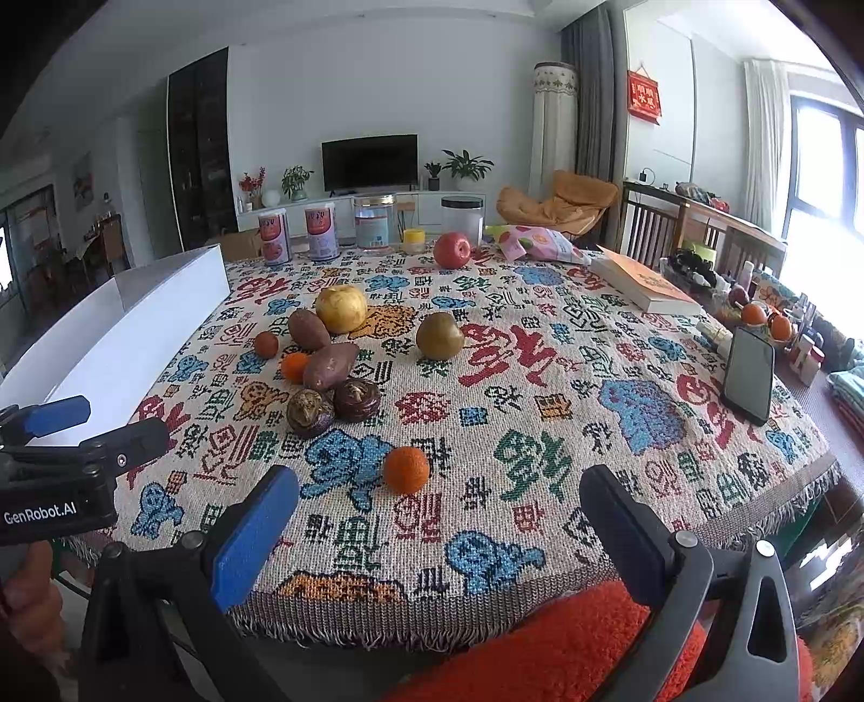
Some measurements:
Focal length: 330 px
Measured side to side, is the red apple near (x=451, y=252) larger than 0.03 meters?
yes
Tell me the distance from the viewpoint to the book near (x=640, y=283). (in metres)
Estimated at 0.473 meters.
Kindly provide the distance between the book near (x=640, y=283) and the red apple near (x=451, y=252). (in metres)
Close to 0.334 meters.
